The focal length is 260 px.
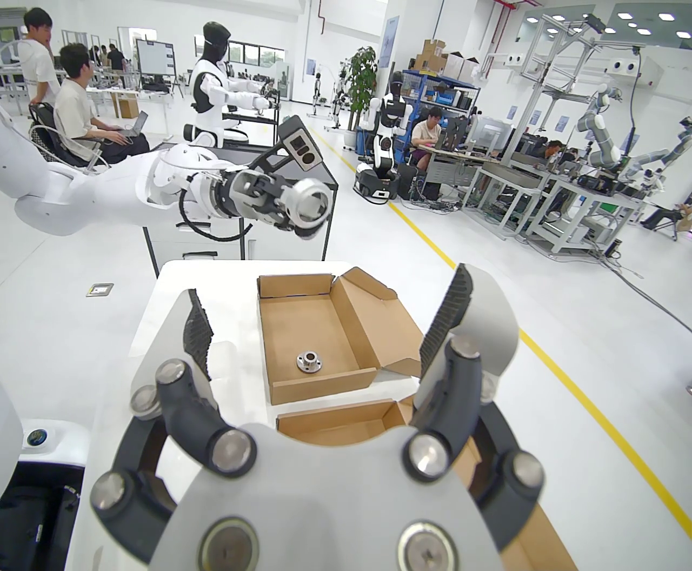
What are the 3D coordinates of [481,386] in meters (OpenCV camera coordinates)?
(0.041, 0.030, 0.070)

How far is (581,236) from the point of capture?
319.5cm

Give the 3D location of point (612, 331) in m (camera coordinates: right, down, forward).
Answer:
(2.502, 0.488, 2.114)

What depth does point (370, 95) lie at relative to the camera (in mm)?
4229

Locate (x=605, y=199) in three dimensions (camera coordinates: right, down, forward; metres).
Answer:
(3.279, -0.925, 2.842)

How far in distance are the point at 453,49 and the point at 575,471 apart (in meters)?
5.329

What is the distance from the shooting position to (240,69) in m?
5.445

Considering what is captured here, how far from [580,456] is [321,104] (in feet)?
23.351

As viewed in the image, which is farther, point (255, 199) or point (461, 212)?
point (461, 212)

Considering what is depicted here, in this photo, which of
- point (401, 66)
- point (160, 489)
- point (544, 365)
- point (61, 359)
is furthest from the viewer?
point (401, 66)

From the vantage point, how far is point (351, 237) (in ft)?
8.507

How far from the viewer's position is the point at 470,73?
3.603 metres

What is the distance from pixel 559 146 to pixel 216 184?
17.371 ft

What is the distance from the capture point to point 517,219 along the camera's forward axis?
3.708m

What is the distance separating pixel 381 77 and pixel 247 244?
449.0cm

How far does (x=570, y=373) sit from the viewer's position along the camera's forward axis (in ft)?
5.409

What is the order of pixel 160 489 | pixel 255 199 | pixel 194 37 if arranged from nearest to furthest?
pixel 160 489
pixel 255 199
pixel 194 37

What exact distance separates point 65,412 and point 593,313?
385.1 cm

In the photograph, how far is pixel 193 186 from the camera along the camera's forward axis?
0.343 m

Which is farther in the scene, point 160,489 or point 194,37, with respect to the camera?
point 194,37

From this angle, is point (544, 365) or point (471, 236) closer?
point (544, 365)

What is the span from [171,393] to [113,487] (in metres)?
0.023

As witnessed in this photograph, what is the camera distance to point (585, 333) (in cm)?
202.7
